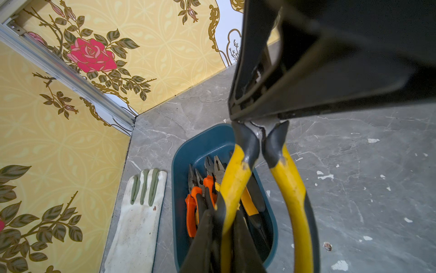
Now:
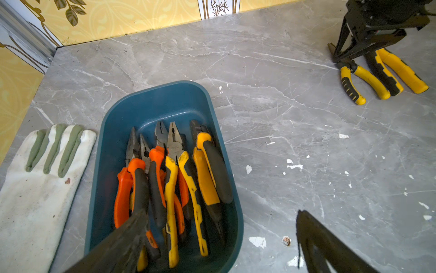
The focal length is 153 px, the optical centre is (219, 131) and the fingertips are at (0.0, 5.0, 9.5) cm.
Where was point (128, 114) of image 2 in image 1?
[185, 155]
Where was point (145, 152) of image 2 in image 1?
[200, 181]
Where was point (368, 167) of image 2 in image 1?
[407, 167]
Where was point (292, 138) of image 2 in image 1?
[319, 151]
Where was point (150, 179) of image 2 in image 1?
[206, 200]
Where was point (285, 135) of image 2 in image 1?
[312, 149]
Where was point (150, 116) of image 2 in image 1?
[200, 153]
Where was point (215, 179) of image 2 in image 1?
[251, 195]
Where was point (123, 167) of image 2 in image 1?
[188, 194]
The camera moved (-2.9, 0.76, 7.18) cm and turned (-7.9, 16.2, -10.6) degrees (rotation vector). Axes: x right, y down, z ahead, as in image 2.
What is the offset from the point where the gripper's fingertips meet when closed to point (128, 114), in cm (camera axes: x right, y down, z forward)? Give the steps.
Match in image 1: (185, 155)
Lens distortion: small, but non-square pixels can throw off triangulation
Depth by eye ≈ 25.6 cm
Right of the camera ≈ -15.4 cm
Down from the camera ≈ -2.7 cm
Offset = (right, down, depth) - fingertips = (-15.4, -2.7, 25.6) - (0.0, 5.0, 9.5) = (-15.4, -7.7, 16.1) cm
Between the fingers? no
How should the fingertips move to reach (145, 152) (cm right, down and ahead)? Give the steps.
Match in image 1: (200, 181)
Lens distortion: small
Without the rotation = (200, 181) rotated by (7.9, -16.2, 10.6) degrees = (147, 153)
Shift in x = 147 - 145 = 2 px, too small to triangulate
Depth by eye ≈ 24.3 cm
Right of the camera = (x - centre x) * depth / focal length = (145 - 219) * 24.3 / 153 = -11.8 cm
Down from the camera = (y - centre y) * depth / focal length = (152 - 131) * 24.3 / 153 = 3.3 cm
Offset = (right, down, depth) - fingertips = (-11.8, 3.3, 24.3) - (0.0, 5.0, 9.5) = (-11.8, -1.7, 14.8) cm
Between the fingers? no
